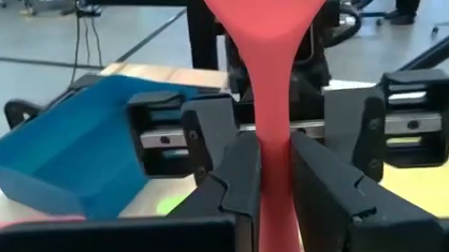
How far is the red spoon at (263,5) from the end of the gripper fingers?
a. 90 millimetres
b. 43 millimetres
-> b.
